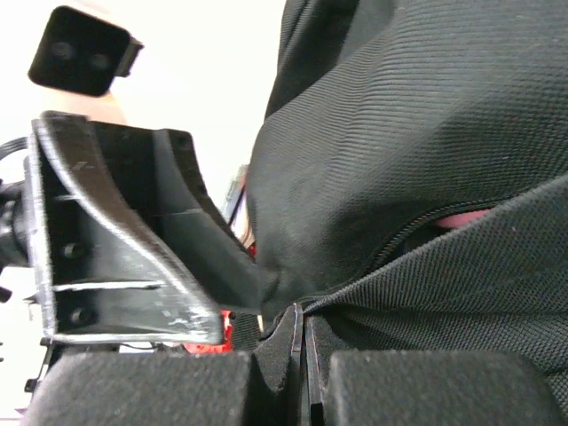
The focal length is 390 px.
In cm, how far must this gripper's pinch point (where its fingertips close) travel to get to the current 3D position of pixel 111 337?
8.0

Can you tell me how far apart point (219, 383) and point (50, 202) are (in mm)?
157

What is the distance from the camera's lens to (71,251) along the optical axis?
0.165 meters

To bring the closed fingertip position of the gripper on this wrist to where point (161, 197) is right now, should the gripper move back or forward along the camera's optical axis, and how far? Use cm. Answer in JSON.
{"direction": "forward", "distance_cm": 6.5}

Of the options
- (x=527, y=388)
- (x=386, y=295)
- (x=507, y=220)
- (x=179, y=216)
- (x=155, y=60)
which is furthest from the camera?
(x=155, y=60)

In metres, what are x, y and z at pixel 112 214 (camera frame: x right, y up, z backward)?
(-0.069, -0.001, -0.159)

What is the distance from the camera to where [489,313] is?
0.105m

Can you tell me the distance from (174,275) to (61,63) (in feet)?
0.420

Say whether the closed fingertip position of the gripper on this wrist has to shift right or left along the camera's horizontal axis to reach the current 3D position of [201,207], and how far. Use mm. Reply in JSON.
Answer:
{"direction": "left", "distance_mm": 50}

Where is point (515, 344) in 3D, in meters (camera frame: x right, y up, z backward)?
(0.062, -0.036, -0.099)

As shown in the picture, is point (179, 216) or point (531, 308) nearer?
point (531, 308)

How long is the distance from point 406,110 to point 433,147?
13 millimetres

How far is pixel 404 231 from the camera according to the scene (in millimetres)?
124

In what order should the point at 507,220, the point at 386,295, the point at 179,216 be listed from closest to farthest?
the point at 507,220 < the point at 386,295 < the point at 179,216

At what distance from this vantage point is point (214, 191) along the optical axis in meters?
0.402

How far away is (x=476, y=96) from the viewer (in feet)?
0.282

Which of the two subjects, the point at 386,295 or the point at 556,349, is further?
the point at 386,295

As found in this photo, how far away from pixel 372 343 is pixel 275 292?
57 mm

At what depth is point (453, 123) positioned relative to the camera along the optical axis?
0.302 feet

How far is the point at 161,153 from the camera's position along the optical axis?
217 millimetres

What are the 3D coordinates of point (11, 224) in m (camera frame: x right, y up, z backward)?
(-0.148, -0.007, -0.218)

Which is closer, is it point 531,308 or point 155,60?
point 531,308

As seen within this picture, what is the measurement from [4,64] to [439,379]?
0.775 m

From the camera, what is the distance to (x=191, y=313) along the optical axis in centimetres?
15.1

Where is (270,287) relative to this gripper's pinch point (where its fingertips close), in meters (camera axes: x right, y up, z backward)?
(-0.014, 0.005, -0.024)

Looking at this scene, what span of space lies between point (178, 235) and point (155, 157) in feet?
0.160

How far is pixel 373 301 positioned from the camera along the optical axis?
0.385 feet
